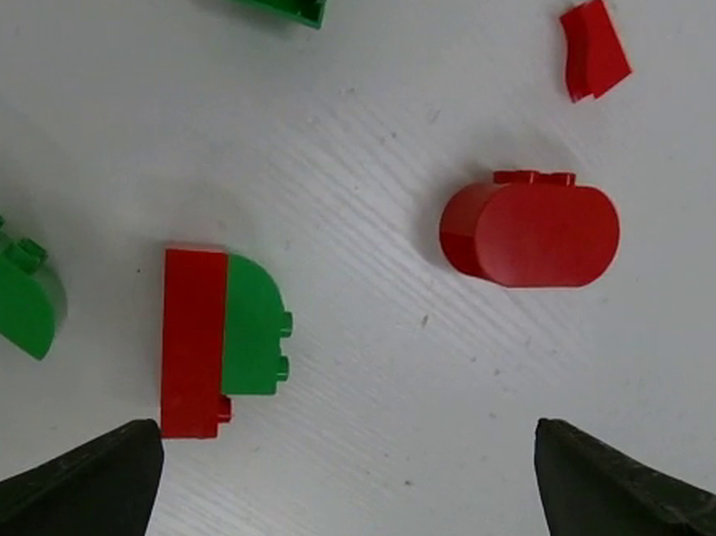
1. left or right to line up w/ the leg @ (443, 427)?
I can't find the leg in this picture.
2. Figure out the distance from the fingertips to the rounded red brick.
about 0.124 m
